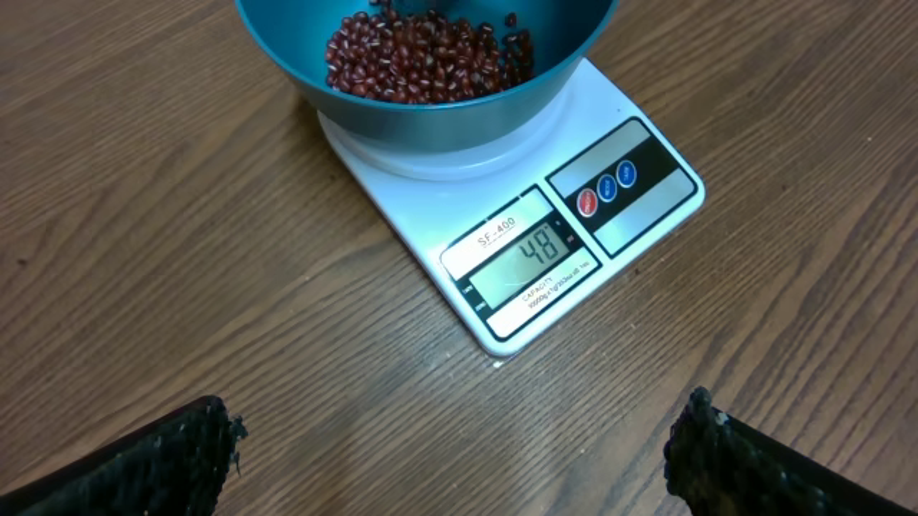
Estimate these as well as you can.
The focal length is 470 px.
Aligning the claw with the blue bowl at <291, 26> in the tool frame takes 8.3 cm left and 7.5 cm up.
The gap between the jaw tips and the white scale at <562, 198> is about 17.4 cm.
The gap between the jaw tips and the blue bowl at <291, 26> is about 21.5 cm.
